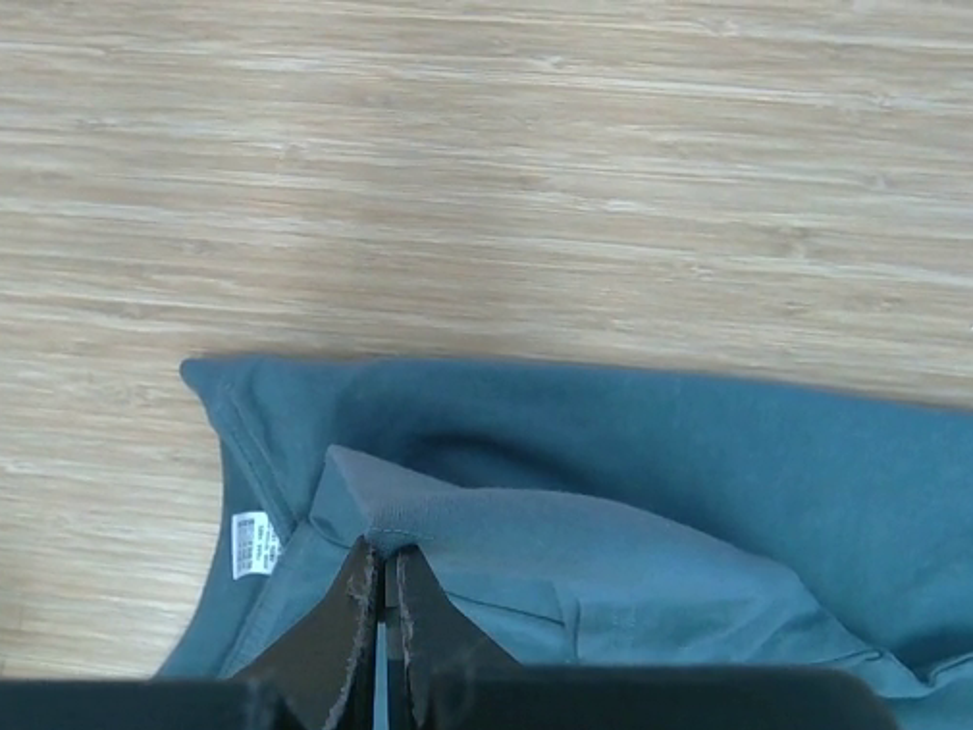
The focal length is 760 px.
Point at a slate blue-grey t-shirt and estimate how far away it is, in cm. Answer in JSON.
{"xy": [708, 495], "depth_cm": 29.3}
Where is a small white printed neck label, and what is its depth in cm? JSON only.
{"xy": [255, 540], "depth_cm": 30.7}
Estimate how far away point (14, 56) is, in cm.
30.6
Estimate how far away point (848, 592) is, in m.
0.292
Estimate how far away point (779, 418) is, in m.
0.287
